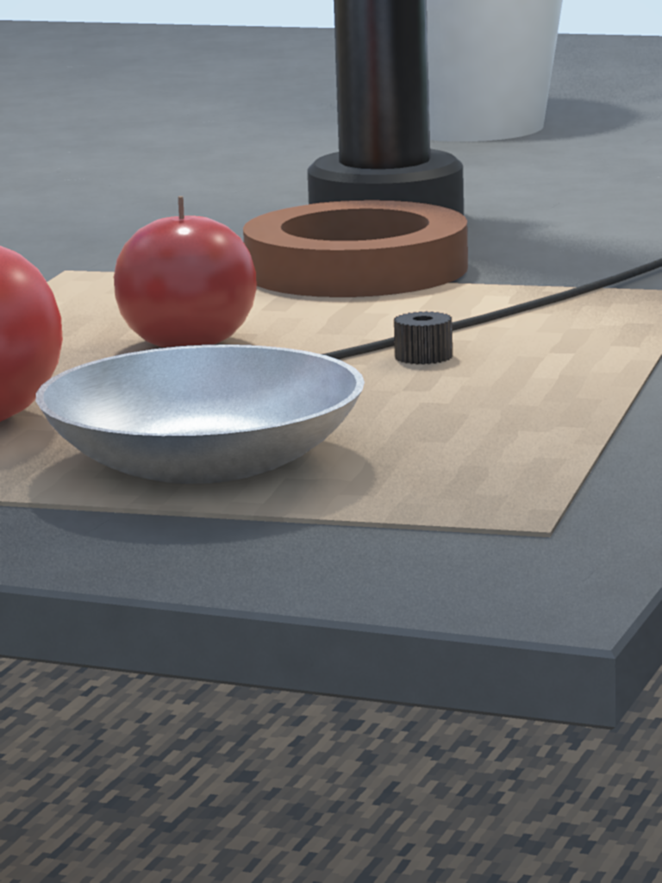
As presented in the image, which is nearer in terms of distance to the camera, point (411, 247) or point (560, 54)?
point (411, 247)

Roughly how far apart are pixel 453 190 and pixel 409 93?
58 mm

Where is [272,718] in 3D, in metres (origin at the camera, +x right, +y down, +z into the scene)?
(-0.056, 0.268, 2.676)

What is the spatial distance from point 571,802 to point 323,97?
0.81 meters

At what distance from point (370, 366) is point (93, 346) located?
13.9cm

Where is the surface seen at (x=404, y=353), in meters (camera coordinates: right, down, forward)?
(0.033, -0.040, 1.241)

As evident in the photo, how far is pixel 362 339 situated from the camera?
128.6cm

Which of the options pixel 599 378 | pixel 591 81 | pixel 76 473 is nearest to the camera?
pixel 76 473

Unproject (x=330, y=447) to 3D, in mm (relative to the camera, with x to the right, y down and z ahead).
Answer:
(0, 2, 1125)

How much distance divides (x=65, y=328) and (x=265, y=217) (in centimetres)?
15.7

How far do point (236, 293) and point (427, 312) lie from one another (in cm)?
8.7

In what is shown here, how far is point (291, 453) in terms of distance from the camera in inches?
42.13

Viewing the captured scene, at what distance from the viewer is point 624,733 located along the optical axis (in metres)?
2.61

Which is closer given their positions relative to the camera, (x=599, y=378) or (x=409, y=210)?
(x=599, y=378)

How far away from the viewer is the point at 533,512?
40.79 inches

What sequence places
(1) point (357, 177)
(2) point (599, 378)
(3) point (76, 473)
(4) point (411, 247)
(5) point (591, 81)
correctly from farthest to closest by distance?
(5) point (591, 81) > (1) point (357, 177) > (4) point (411, 247) > (2) point (599, 378) > (3) point (76, 473)

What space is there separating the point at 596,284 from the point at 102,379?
315 mm

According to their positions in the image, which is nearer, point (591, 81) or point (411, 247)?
point (411, 247)

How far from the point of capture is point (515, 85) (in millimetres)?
1740

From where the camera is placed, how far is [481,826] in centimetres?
242.6

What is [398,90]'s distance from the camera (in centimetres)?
148.6

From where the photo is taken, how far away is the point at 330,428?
42.39 inches

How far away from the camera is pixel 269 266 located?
137.9cm
